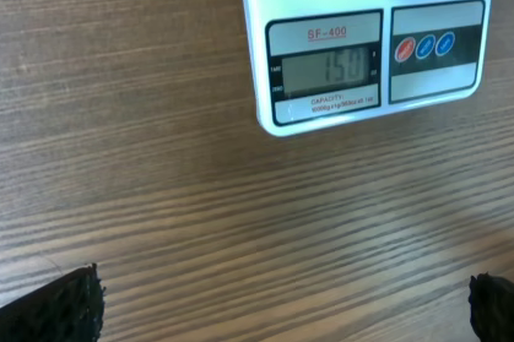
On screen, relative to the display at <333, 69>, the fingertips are lower.
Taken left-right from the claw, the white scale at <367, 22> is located 1.5 inches right.
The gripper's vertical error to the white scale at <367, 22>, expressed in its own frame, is 1.6 inches up.
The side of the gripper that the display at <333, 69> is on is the right.
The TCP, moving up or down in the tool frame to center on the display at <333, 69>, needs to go 0.7 inches up.
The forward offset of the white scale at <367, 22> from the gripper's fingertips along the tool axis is 6.0 inches.
